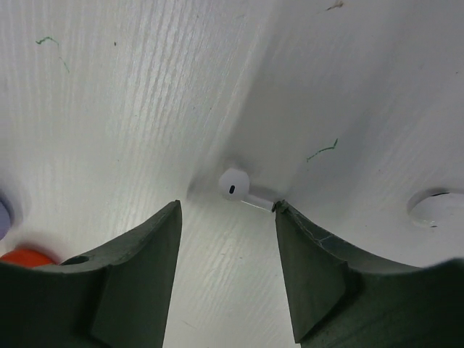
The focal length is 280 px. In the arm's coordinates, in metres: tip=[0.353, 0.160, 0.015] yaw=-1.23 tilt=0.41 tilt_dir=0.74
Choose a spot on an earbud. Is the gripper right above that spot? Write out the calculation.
Earbud: at (234, 181)
Going straight down, the gripper lands at: (229, 202)
Offset right in the picture ≈ 0.003 m
Offset up in the picture ≈ 0.014 m
Picture right, in the arm's axes = (cos(yaw), sin(yaw)) = (cos(-1.23), sin(-1.23)) = (0.334, -0.942)
Picture up, in the arm's axes = (-sin(yaw), cos(yaw)) = (0.942, 0.334)
Move = offset right * picture right + offset up * picture up = 0.003 * (0.334, -0.942) + 0.014 * (0.942, 0.334) = (0.014, 0.002) m
Goal = tip + move = (0.353, 0.160) + (0.014, 0.002) = (0.367, 0.162) m
Distance to move = sqrt(0.014^2 + 0.002^2) = 0.014 m
Lined up (within 0.02 m)? 0.014 < 0.02, so yes
